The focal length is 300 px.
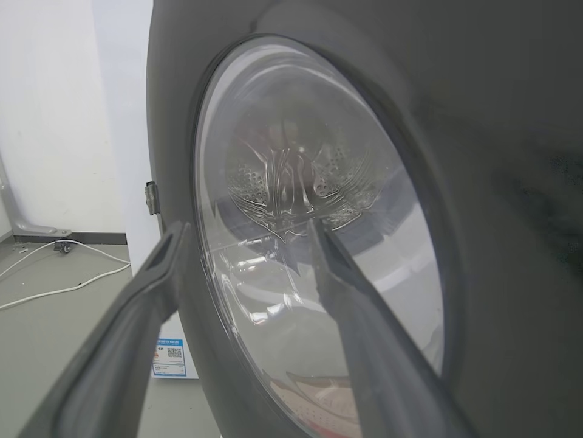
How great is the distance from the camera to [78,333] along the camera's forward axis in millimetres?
711

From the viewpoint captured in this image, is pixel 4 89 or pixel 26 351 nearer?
pixel 26 351

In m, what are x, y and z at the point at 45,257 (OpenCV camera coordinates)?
(-0.892, 0.141, 0.981)

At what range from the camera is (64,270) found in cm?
93.0

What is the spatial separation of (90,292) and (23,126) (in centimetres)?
60.1

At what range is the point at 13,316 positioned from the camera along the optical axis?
0.73m

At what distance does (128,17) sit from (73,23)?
0.70 meters

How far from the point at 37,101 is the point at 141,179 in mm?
806

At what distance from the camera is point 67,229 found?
105.1 cm

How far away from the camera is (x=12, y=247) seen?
1.00 meters

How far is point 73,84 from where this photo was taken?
83.5 centimetres

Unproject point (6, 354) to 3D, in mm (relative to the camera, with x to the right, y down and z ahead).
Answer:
(-684, 331, 629)

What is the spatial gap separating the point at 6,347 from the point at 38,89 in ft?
2.49

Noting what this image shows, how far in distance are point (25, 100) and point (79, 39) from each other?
0.28 metres

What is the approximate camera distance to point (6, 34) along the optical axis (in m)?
0.74

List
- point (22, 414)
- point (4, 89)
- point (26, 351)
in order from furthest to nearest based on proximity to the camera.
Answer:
point (4, 89)
point (26, 351)
point (22, 414)

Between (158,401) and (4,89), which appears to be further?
(4,89)

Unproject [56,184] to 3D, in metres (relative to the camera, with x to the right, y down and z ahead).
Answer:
(-0.844, -0.123, 0.970)

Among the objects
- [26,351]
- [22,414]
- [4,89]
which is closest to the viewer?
[22,414]

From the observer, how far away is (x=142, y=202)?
1.380 feet

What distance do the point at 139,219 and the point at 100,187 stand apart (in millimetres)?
731

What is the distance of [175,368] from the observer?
596mm
